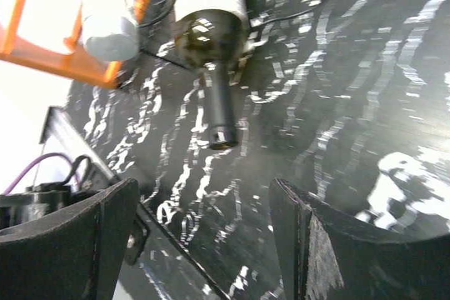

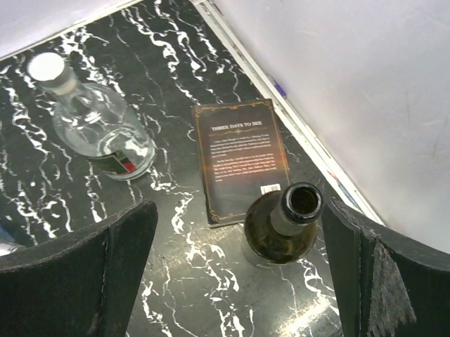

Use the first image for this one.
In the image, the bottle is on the left.
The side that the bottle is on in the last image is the left.
